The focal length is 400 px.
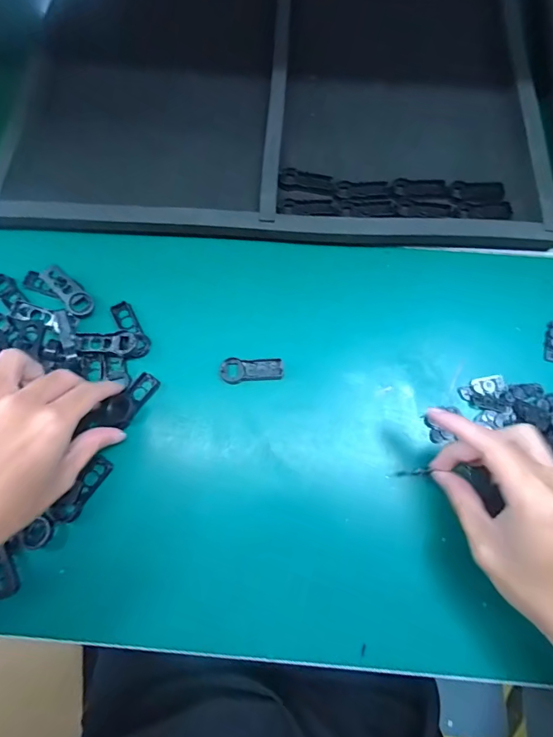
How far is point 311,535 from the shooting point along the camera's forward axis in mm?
326

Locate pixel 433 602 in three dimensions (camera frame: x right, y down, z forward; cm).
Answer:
(11.9, 17.6, 31.6)

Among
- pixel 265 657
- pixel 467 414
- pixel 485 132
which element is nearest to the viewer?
pixel 265 657

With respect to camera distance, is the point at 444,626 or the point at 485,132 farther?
the point at 485,132

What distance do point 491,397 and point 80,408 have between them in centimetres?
32.5

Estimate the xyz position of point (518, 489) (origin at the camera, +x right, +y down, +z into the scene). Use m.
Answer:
(0.144, 0.072, 0.244)

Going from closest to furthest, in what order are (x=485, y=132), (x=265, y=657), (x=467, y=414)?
(x=265, y=657) → (x=467, y=414) → (x=485, y=132)

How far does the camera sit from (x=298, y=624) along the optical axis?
31.1 cm

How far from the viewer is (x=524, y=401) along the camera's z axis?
1.131 ft

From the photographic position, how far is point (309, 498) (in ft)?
1.09

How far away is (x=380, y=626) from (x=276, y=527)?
102 millimetres

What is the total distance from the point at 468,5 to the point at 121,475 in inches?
24.94

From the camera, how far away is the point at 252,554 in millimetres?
327

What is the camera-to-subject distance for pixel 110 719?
1.368 ft

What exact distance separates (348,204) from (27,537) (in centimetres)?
39.7

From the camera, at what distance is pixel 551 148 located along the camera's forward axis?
38.8 cm

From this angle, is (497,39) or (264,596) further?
(497,39)

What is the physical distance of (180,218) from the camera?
374 mm

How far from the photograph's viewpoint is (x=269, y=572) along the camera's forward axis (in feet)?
1.06

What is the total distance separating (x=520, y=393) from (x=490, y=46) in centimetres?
39.1

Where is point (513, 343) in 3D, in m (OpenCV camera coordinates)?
(0.217, -0.024, 0.366)

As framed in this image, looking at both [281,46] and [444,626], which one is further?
[281,46]

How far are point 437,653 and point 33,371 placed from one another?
360mm
